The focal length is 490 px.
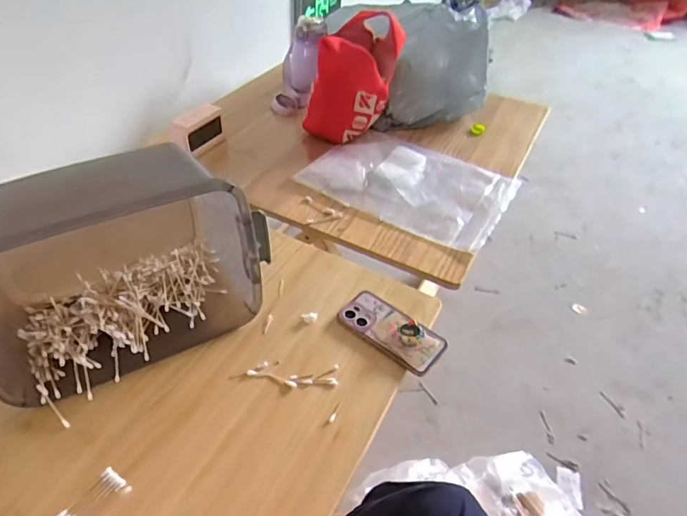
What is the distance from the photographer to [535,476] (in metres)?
1.05

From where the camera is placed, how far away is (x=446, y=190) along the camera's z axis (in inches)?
41.42

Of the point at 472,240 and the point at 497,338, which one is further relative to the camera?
the point at 497,338

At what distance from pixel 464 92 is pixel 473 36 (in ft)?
0.41

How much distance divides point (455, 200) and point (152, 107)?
0.78m

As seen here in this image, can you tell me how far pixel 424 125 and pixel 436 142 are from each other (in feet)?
0.19

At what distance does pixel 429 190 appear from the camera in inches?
41.21

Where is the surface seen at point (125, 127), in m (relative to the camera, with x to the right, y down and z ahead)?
(-0.528, -0.315, 1.167)

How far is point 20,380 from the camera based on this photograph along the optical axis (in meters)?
0.62

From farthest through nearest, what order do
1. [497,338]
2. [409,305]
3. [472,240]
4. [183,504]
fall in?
1. [497,338]
2. [472,240]
3. [409,305]
4. [183,504]

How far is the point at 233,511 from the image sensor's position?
1.768 feet

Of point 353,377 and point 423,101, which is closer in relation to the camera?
point 353,377

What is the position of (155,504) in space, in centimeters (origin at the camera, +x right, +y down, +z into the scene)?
(-21.9, 28.9, 54.7)

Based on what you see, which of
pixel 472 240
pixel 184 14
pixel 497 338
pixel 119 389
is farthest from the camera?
pixel 497 338

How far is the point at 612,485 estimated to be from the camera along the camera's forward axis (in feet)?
3.88

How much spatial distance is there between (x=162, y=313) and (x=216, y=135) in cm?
54.1

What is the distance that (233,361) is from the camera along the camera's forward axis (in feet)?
2.27

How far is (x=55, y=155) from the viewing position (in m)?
1.01

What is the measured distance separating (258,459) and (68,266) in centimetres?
48.7

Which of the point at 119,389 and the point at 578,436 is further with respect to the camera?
the point at 578,436

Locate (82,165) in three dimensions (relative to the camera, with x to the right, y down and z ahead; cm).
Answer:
(-36.7, -12.9, 67.2)

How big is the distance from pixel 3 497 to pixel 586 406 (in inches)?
52.15

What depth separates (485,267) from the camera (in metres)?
1.75
